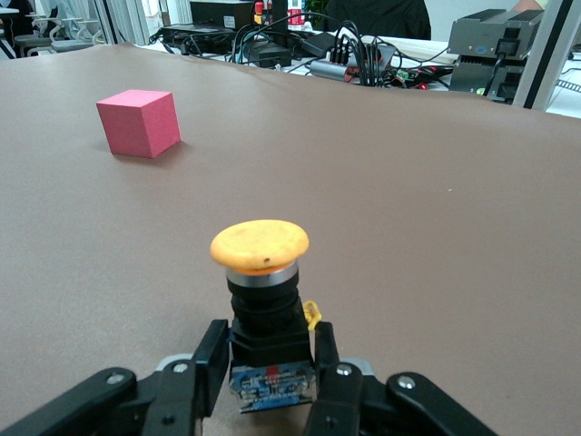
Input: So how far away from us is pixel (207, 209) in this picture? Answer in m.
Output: ~0.313 m
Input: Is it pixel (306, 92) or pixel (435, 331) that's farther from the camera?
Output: pixel (306, 92)
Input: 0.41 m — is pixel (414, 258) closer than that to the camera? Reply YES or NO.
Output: YES
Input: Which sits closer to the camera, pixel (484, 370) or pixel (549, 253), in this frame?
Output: pixel (484, 370)
